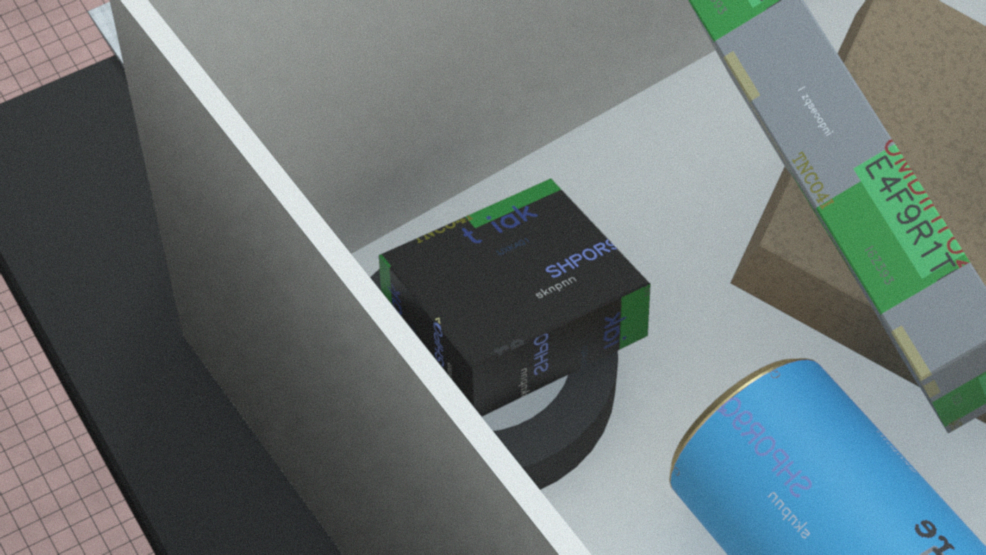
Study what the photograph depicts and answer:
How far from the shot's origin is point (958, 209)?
85.3 centimetres

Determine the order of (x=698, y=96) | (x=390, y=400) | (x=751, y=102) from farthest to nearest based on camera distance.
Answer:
(x=698, y=96) > (x=751, y=102) > (x=390, y=400)

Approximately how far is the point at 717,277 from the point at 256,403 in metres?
0.206

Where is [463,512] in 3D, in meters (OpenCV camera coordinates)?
(-0.009, 0.072, 0.668)

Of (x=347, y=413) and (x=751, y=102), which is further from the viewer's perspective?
(x=751, y=102)

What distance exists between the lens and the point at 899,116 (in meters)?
0.866

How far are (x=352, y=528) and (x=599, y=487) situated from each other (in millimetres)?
108

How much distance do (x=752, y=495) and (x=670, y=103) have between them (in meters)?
0.240

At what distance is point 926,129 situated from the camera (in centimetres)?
86.7

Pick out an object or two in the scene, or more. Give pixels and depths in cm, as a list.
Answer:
- box (517, 295): 83.6 cm

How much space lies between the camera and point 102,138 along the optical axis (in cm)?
96.7

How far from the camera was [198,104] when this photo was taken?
0.699 m

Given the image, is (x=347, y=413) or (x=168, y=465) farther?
(x=168, y=465)

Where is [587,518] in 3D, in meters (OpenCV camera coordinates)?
(0.037, 0.095, 0.855)

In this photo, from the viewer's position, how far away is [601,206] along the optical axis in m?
0.940

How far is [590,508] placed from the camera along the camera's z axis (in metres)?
0.857

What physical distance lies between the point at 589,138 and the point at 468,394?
0.585 ft

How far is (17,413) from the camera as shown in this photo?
77.95 inches
